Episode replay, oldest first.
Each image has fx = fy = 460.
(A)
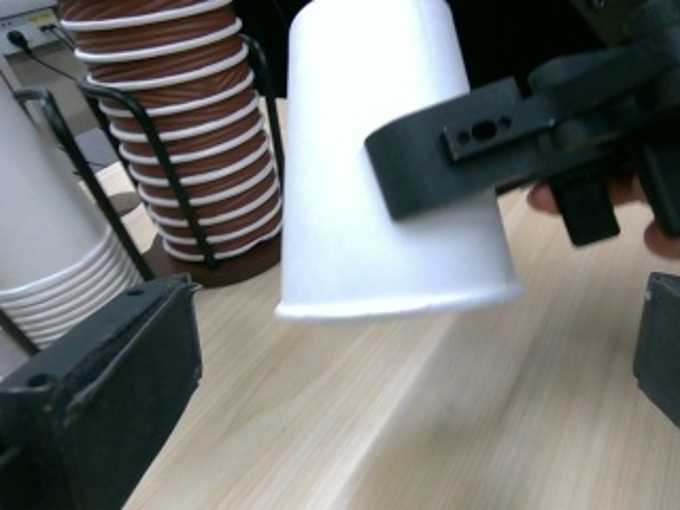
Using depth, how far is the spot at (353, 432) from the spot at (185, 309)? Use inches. The distance is about 5.7 in.
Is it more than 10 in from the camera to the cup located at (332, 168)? No
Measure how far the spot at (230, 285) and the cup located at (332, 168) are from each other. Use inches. They're about 7.9 in apart.
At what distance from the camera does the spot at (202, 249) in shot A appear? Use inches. Approximately 11.5 in.
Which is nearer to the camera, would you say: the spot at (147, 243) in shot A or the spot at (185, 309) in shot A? The spot at (185, 309) in shot A, it seems.
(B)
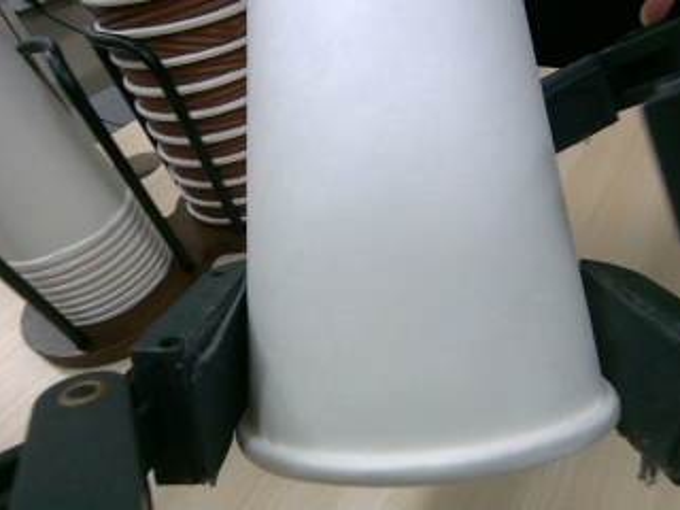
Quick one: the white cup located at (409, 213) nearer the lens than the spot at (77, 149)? Yes
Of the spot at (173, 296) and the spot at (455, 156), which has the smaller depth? It looks like the spot at (455, 156) is nearer.
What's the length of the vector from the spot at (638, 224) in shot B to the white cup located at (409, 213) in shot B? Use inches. I'd say 9.1 in.
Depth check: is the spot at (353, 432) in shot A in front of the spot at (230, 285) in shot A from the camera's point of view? Yes
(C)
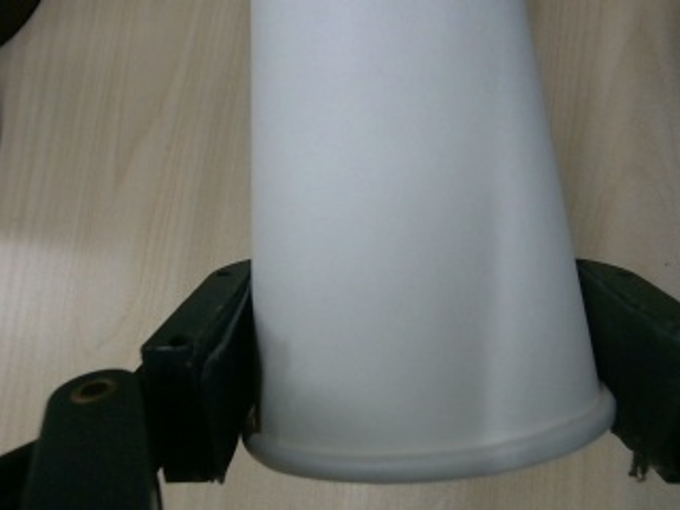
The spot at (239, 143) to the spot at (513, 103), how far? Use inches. Just about 5.4 in.
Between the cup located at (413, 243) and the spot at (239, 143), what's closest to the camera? Going with the cup located at (413, 243).
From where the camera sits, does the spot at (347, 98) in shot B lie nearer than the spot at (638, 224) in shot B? Yes
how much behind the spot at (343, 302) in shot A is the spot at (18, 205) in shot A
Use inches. by 4.1 in
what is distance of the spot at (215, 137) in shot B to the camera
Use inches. Around 9.7 in.
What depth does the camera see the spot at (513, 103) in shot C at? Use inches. Around 2.6 in.
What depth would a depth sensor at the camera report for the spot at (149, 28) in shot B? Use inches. Estimated at 8.4 in.
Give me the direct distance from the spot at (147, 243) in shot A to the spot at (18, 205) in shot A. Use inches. roughly 5.5 in
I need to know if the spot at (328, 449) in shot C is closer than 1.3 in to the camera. No
